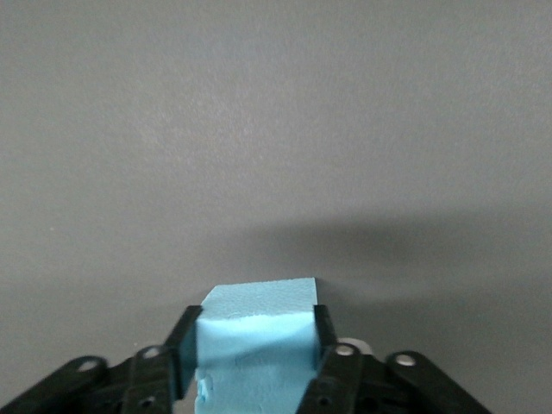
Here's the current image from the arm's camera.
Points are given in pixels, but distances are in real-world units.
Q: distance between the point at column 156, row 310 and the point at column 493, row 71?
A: 23.5cm
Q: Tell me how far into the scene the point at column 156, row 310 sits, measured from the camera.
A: 19.9cm
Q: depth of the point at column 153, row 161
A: 19.4cm
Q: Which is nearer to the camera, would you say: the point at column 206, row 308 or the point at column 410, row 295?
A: the point at column 206, row 308
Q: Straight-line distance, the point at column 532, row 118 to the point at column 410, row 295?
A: 11.8cm
